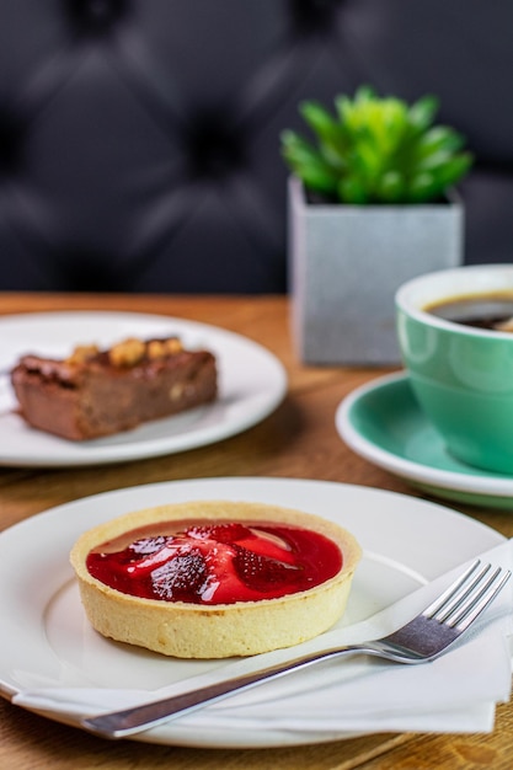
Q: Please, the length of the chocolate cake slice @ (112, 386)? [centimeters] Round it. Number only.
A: 10
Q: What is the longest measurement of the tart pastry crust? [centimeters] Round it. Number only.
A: 9
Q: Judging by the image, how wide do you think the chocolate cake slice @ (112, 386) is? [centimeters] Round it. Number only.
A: 4
